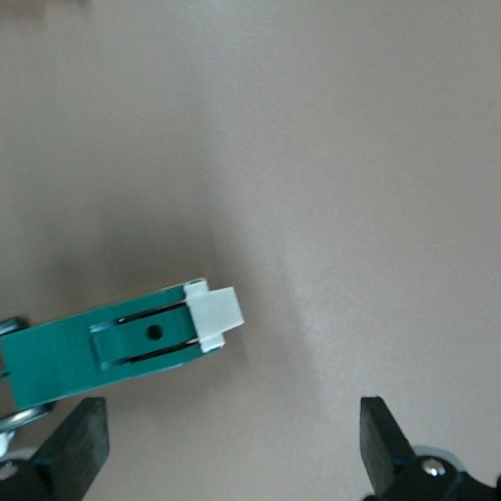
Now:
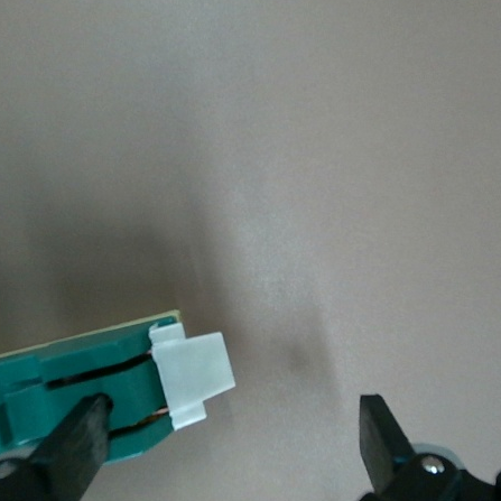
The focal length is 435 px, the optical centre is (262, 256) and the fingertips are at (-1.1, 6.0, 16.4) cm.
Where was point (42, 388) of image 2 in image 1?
[115, 325]
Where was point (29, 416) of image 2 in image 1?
[108, 344]
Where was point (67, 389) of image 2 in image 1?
[132, 324]
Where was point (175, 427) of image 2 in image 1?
[203, 351]
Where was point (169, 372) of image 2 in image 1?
[198, 313]
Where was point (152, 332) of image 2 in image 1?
[186, 287]
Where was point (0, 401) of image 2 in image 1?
[90, 335]
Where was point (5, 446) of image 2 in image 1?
[94, 364]
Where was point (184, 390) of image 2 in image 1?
[208, 324]
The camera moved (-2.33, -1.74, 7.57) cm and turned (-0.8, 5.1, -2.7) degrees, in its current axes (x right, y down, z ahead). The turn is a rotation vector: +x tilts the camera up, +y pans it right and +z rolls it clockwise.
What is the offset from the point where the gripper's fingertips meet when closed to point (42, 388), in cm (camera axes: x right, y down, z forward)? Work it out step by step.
Match in image 1: (115, 325)
Lens distortion: small
Corrected for the turn = (115, 325) rotated by (0.8, -5.1, 2.7) degrees = (68, 313)
Disparity in y = 313 - 388 = -75 px
Pixels from centre = 313 - 256 = 57 px
Depth = (focal length * move down - pixels from centre * move ahead) / disparity = (435 * (-1.74) - 57 * 7.57) / (-75) = (-756.9 - 431.49) / (-75) = -1188.39 / (-75) = 15.8 cm
Right of the camera = (x - centre x) * depth / focal length = (42 - 262) * 15.8 / 435 = -8.0 cm
Down from the camera = (y - centre y) * depth / focal length = (388 - 256) * 15.8 / 435 = 4.8 cm
Offset = (right, down, depth) - fingertips = (-8.0, 4.8, 15.8) - (-1.1, 6.0, 16.4) = (-6.9, -1.2, -0.6) cm
Between the fingers? no
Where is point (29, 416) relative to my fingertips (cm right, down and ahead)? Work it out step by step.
Match in image 1: (108, 344)
Lens distortion: small
Corrected for the turn = (108, 344) rotated by (0.8, -5.1, 2.7) degrees = (59, 332)
Disparity in y = 332 - 416 = -84 px
Pixels from centre = 332 - 256 = 76 px
Depth = (focal length * move down - pixels from centre * move ahead) / disparity = (435 * (-1.74) - 76 * 7.57) / (-84) = (-756.9 - 575.32) / (-84) = -1332.22 / (-84) = 15.9 cm
Right of the camera = (x - centre x) * depth / focal length = (29 - 262) * 15.9 / 435 = -8.5 cm
Down from the camera = (y - centre y) * depth / focal length = (416 - 256) * 15.9 / 435 = 5.8 cm
Offset = (right, down, depth) - fingertips = (-8.5, 5.8, 15.9) - (-1.1, 6.0, 16.4) = (-7.4, -0.2, -0.5) cm
Between the fingers? no
